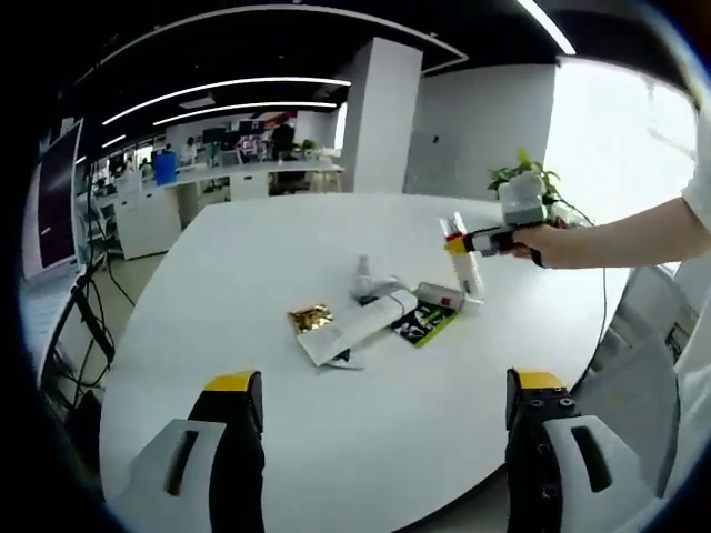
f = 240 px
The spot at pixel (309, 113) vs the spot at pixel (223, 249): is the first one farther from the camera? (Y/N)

Y

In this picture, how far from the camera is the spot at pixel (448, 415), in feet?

around 0.7 ft

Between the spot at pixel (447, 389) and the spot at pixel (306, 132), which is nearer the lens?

the spot at pixel (447, 389)

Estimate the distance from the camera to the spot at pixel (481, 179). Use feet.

around 8.1 ft

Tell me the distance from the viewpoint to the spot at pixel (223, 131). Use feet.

around 11.5 ft

